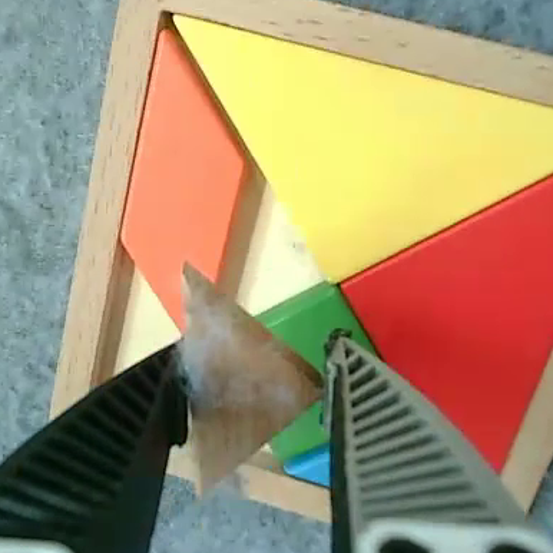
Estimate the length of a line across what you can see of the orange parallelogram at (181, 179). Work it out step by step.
True size ≈ 2.5 cm
Edge pixels: (132, 170), (242, 192)
Apparent size = √((242 - 132)² + (192 - 170)²) = 112 px
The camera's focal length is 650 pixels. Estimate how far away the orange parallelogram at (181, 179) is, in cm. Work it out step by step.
Depth = focal length × true size / apparent size = 650 × 2.5 / 112 = 14.5 cm
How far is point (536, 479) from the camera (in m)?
0.150
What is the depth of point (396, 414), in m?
0.099
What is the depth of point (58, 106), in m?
0.155
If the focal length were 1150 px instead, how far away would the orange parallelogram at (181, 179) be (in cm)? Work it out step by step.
Depth = focal length × true size / apparent size = 1150 × 2.5 / 112 = 25.7 cm
